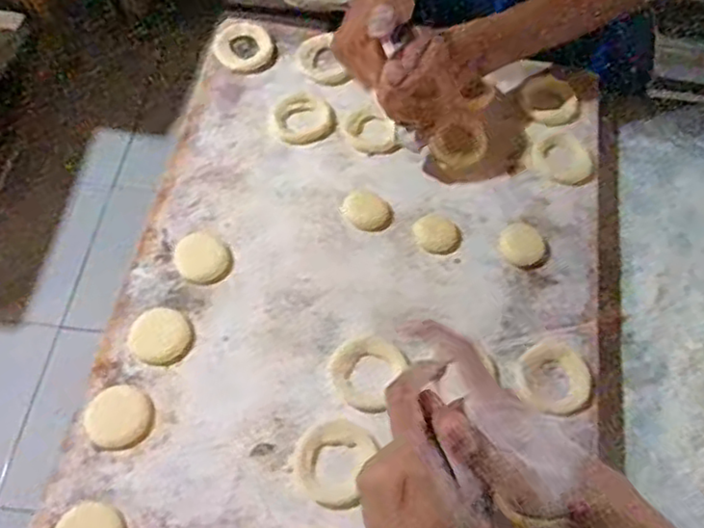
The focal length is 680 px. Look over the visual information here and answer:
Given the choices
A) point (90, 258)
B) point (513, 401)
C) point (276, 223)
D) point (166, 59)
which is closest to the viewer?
point (513, 401)

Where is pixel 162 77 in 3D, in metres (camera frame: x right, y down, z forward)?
(-0.561, -0.554, 2.057)

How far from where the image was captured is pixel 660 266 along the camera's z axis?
2.253 feet

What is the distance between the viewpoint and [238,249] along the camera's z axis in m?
0.643

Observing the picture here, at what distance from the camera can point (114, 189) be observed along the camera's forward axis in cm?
184.4

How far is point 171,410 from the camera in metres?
0.571

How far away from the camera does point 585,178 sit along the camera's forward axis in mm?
682

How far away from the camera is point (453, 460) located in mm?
401

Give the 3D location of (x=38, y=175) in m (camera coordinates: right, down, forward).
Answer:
(-0.822, -0.232, 1.841)

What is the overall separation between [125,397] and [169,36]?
5.448ft

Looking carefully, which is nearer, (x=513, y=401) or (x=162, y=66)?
(x=513, y=401)

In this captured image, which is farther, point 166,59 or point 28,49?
point 166,59

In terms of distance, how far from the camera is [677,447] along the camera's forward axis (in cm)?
59.3

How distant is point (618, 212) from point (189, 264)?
44.2 cm

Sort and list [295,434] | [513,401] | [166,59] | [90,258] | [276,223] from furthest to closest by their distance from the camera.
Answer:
[166,59], [90,258], [276,223], [295,434], [513,401]

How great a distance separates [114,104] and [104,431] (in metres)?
1.651

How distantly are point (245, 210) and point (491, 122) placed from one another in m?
0.271

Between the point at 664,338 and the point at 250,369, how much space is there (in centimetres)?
39.3

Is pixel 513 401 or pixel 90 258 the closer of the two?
pixel 513 401

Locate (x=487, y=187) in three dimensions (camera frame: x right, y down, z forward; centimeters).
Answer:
(13.7, -7.7, 67.9)

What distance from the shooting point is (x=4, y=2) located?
177.3 centimetres

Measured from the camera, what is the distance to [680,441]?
59.6 centimetres

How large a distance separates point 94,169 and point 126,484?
1472mm
